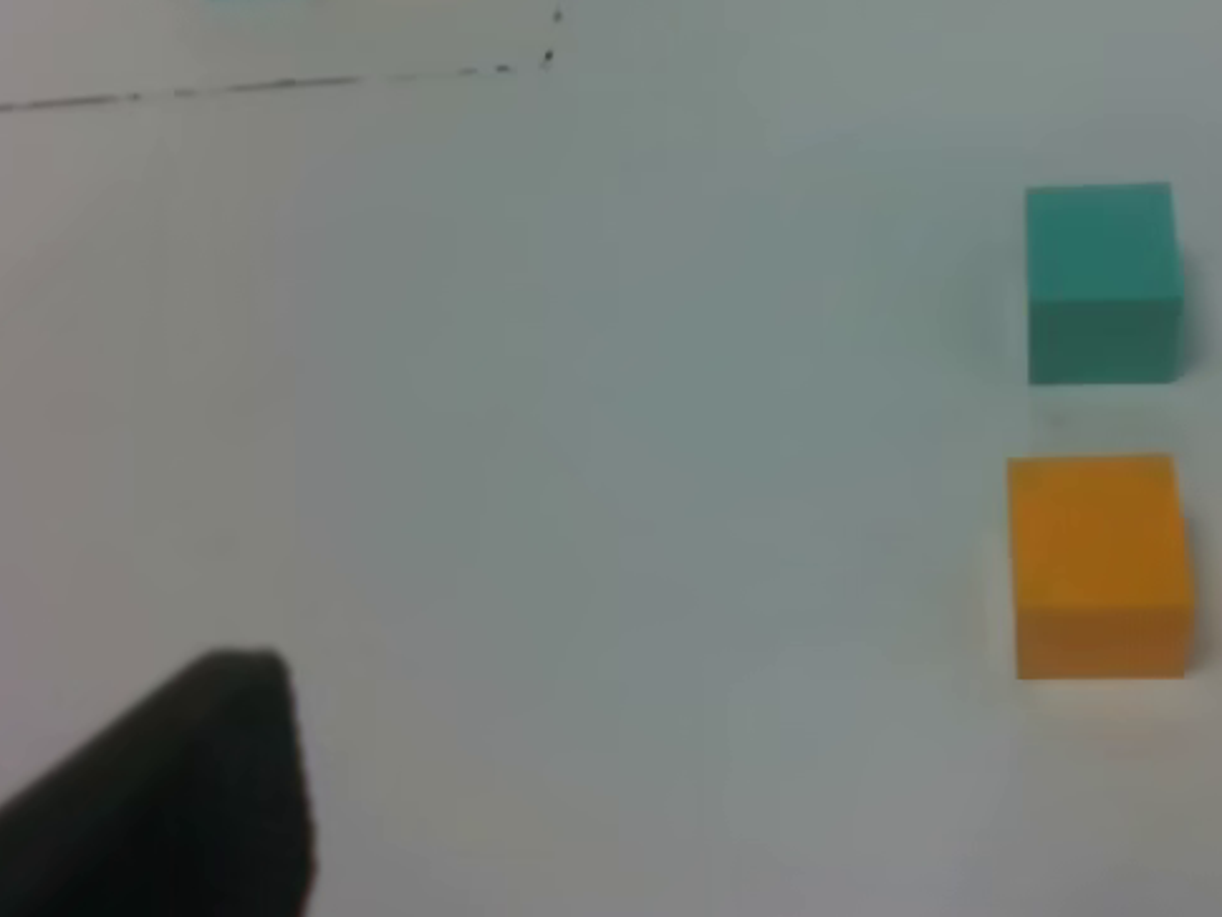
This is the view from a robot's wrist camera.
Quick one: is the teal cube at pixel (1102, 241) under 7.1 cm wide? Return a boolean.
True
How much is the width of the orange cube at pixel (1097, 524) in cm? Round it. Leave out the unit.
4
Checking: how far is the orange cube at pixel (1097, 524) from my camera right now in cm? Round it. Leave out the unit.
35
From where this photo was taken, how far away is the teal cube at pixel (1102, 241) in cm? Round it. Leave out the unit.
40
